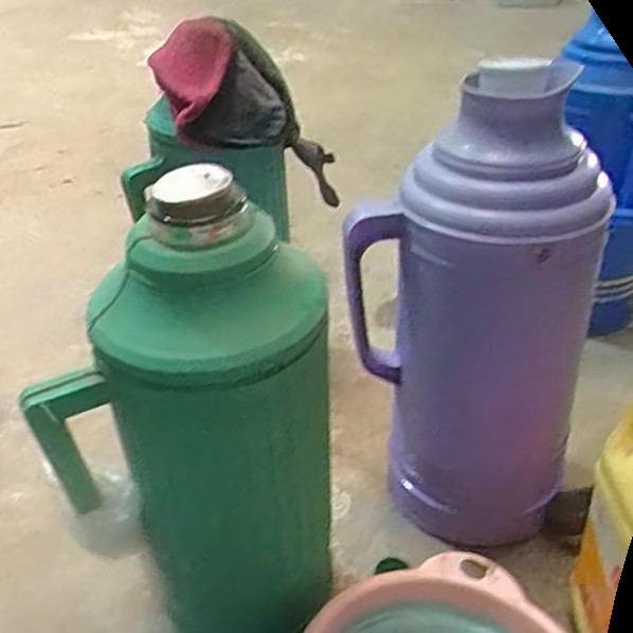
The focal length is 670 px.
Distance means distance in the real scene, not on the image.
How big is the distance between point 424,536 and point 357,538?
0.192ft

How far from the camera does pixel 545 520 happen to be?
1.889ft

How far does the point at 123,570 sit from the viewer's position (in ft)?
1.81

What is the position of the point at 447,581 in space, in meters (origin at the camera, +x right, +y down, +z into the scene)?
(0.090, 0.184, 0.467)

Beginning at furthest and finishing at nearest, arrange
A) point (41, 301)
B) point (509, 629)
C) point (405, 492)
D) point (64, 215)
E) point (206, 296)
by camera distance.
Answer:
1. point (64, 215)
2. point (41, 301)
3. point (405, 492)
4. point (509, 629)
5. point (206, 296)

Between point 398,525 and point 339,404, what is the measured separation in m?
0.16

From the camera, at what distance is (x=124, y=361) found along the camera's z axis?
0.32 metres

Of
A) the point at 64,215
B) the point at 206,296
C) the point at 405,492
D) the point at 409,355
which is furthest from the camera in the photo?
the point at 64,215

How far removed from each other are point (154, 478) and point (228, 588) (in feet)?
0.33

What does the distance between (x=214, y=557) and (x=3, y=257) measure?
790mm

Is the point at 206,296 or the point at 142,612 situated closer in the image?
the point at 206,296

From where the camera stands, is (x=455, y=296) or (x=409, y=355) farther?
(x=409, y=355)

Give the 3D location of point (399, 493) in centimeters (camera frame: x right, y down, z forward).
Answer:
(7.4, 15.7, 59.9)

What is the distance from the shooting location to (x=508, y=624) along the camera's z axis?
17.99 inches

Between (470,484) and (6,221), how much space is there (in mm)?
908

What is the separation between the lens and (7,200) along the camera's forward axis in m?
1.19

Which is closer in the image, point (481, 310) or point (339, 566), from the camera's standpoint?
point (481, 310)

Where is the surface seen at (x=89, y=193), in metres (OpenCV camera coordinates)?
(-0.399, -0.217, 1.186)

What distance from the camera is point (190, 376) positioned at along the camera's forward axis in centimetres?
31.4

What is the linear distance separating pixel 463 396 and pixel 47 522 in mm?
375

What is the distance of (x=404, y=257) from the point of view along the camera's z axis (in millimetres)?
469

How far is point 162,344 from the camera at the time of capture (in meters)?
0.32

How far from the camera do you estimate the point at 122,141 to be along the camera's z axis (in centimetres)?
137.4
